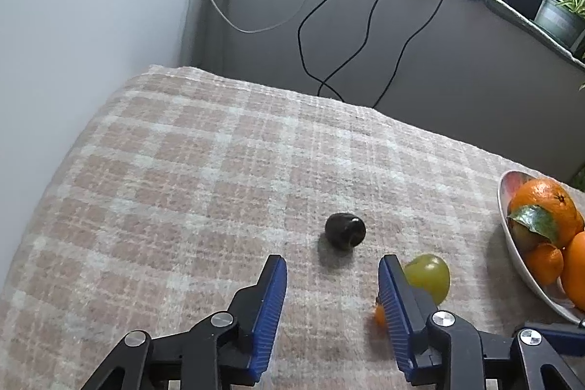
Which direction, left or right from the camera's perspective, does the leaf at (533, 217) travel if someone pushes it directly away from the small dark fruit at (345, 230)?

Right.

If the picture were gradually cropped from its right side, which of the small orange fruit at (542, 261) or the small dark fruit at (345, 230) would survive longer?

The small dark fruit.

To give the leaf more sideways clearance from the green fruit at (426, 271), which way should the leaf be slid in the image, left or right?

Right.

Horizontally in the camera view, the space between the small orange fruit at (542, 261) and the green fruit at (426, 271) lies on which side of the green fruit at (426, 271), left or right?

Right.

